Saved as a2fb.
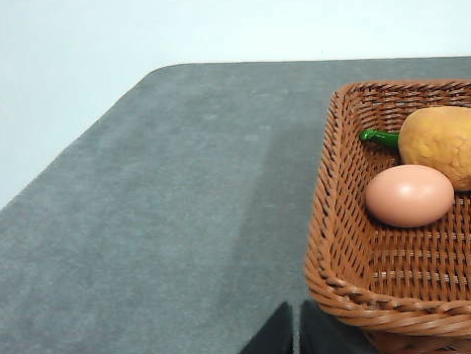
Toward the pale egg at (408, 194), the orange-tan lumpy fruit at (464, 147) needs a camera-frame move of 1.7 in to the left, 1.3 in down and 0.9 in back.
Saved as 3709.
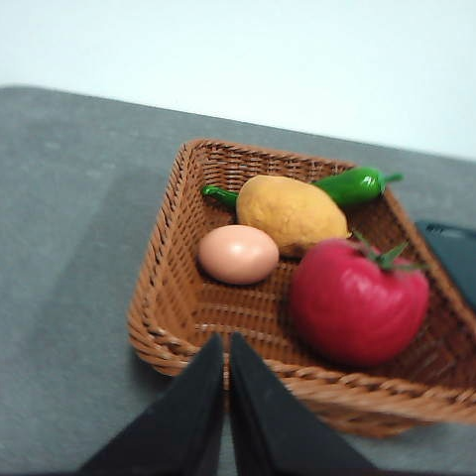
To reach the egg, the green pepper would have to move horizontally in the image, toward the left.
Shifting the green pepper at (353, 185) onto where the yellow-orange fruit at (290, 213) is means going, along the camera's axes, 2.5 in to the left, 1.1 in down and 2.1 in back.
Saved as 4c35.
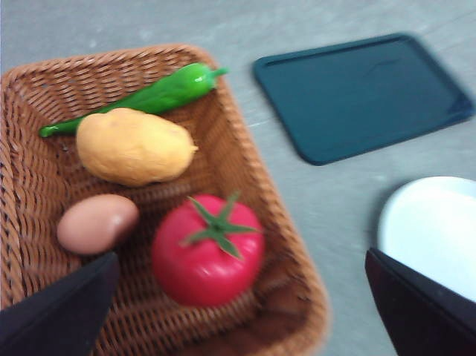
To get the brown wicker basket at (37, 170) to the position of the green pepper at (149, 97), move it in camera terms 3.2 in to the right, 2.7 in up and 1.5 in forward.
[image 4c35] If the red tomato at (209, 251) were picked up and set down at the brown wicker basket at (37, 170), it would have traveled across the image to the left.
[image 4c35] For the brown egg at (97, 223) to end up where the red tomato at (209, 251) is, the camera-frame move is 3.4 in to the right, 0.6 in down and 1.3 in back.
